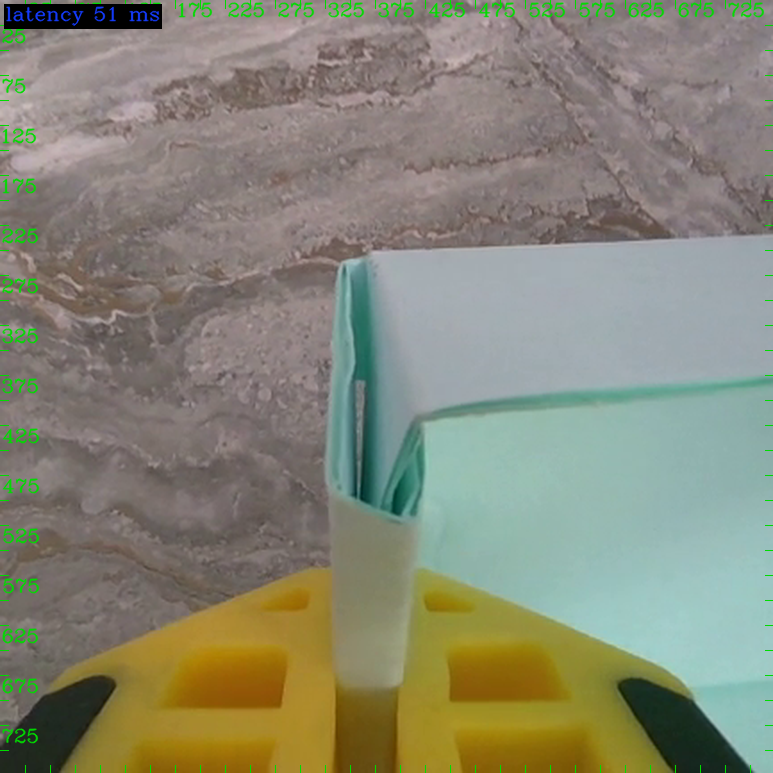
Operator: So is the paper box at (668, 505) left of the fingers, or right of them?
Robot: Easy: right.
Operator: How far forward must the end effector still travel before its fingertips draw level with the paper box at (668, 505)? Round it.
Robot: 0.02 m in the pointing direction.
